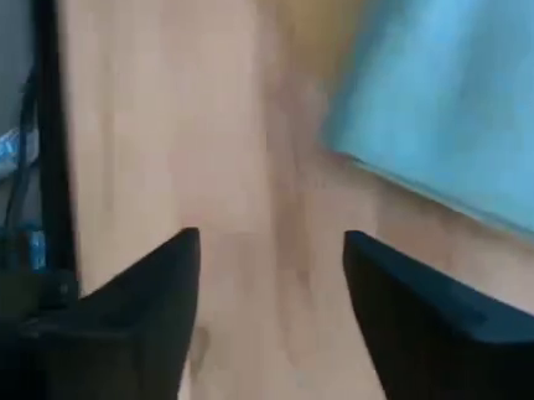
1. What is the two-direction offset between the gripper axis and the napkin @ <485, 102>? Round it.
9 cm to the right, then 3 cm up
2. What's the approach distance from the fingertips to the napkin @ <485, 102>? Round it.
About 6 cm
